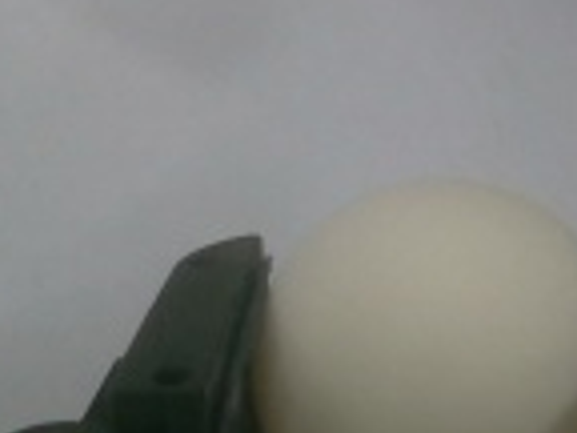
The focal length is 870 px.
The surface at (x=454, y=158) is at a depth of 17.1 cm.
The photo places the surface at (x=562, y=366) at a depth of 6.9 cm.
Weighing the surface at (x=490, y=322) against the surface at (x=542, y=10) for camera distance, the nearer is the surface at (x=490, y=322).
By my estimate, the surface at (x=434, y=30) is 19.0 cm from the camera.
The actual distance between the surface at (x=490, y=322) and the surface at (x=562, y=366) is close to 0.7 cm.
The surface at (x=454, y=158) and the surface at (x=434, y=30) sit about 3.5 cm from each other.
